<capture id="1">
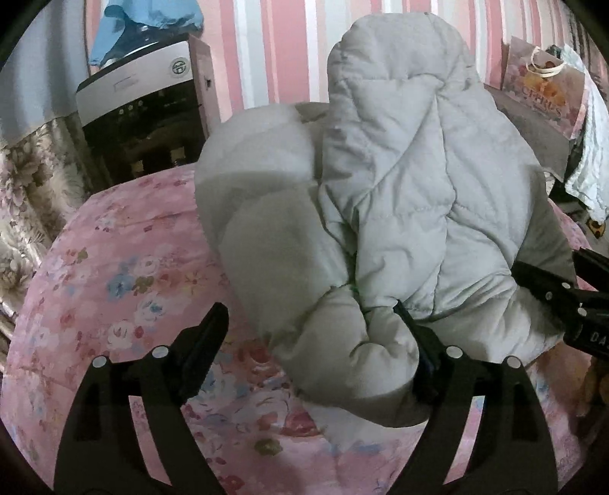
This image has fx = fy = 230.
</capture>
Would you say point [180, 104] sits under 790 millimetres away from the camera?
yes
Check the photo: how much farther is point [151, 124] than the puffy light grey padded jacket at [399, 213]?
340 millimetres
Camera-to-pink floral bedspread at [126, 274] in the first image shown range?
203 millimetres
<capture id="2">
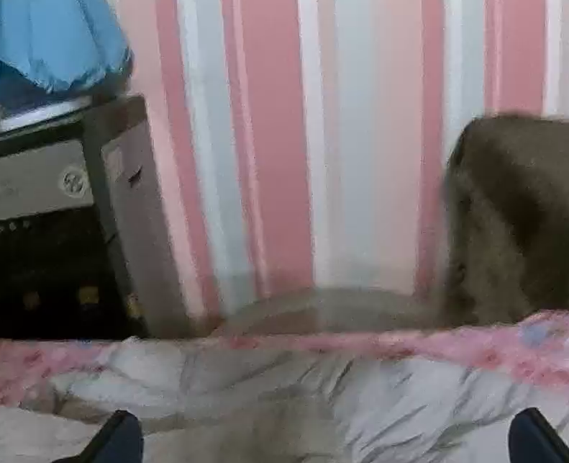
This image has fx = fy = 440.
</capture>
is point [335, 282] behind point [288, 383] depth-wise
yes
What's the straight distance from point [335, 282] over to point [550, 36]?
767 millimetres
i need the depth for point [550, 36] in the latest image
764 millimetres
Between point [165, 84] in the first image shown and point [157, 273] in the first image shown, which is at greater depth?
point [165, 84] in the first image shown
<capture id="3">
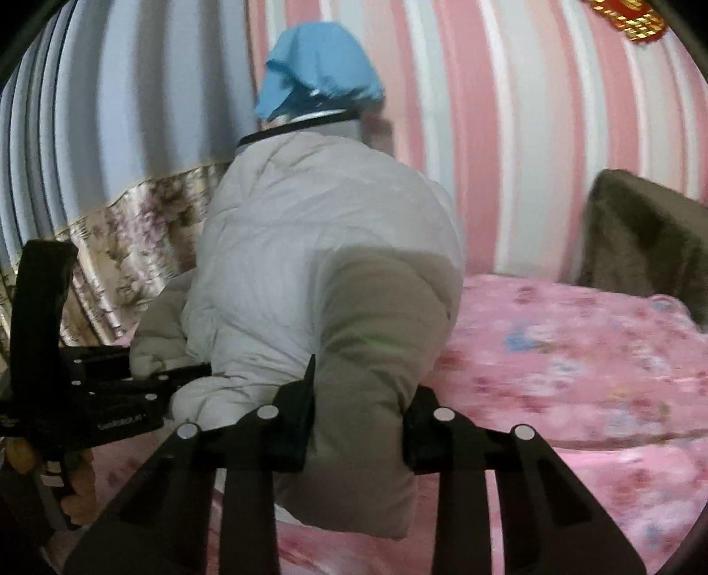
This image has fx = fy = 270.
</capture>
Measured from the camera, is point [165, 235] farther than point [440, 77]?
no
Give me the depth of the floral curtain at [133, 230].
474 millimetres
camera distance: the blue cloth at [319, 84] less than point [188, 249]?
yes
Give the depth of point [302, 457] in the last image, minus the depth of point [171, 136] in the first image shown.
-418 millimetres
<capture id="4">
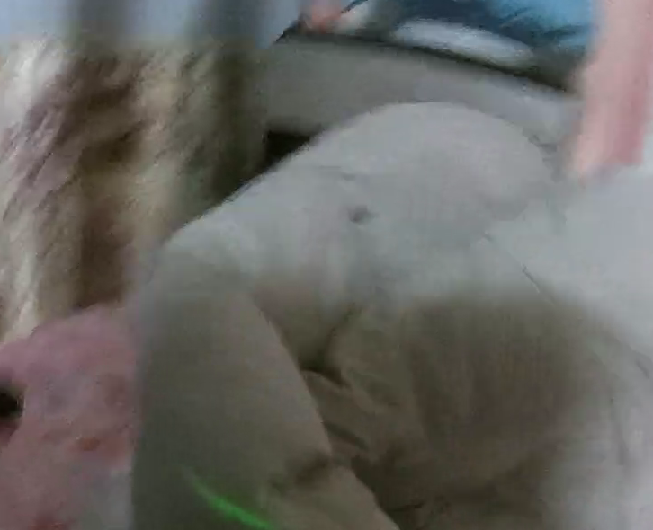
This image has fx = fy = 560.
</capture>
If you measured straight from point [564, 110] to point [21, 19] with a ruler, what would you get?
519 millimetres
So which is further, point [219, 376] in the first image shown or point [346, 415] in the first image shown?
point [219, 376] in the first image shown
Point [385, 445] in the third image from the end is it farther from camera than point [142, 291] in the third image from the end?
no
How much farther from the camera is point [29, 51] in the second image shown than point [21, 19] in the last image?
175 millimetres
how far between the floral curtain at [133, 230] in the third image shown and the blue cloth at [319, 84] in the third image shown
572 millimetres
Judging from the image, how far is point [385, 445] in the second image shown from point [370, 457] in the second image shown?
16 millimetres
